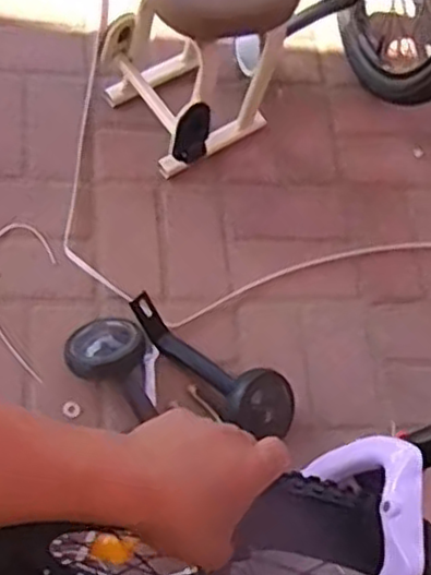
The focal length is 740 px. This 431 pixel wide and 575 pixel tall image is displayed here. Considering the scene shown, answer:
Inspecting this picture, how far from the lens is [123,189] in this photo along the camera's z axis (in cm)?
114.7

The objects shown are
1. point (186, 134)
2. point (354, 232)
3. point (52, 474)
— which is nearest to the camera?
point (52, 474)

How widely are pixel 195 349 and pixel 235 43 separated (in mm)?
496

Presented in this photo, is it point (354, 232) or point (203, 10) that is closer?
point (203, 10)

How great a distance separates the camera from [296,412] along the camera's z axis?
41.07 inches

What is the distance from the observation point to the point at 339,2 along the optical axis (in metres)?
1.210

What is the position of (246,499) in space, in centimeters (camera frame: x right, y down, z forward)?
(2.0, 14.0, 48.4)

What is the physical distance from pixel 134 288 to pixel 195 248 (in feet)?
0.390

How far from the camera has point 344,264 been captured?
1163 millimetres

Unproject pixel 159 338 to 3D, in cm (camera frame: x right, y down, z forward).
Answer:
(-7.8, 7.2, 102.6)

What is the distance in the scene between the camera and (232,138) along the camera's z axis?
1.222 meters

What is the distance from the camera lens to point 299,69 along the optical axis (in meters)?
1.302

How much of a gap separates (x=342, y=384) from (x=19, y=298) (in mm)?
476

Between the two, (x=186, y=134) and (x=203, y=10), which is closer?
(x=203, y=10)

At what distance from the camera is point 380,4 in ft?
4.231

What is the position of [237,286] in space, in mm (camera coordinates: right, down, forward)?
(31, 0, 1106)

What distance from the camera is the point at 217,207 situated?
3.820 ft

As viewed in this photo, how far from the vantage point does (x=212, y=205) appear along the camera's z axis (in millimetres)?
1166

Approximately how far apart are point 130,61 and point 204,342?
443 millimetres

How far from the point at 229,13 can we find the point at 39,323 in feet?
1.541

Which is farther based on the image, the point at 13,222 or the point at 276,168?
the point at 276,168

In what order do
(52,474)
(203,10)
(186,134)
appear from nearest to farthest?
(52,474) < (203,10) < (186,134)

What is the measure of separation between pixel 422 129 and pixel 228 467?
0.954 m
